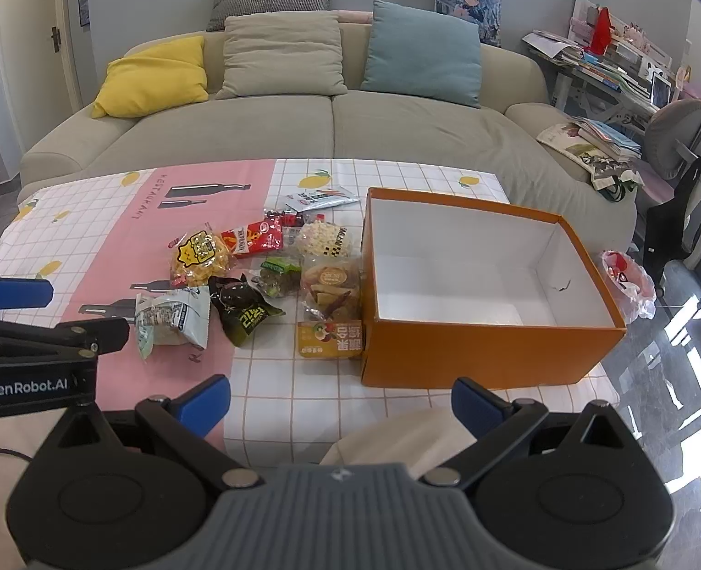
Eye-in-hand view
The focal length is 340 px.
- the point at column 214, row 217 z-depth: 549mm
- real distance the point at column 138, row 256 to the point at column 466, row 311: 501mm
- lens-to-point at column 570, row 237 distance: 412mm
- the point at column 466, row 311 depth from viewpoint: 443mm
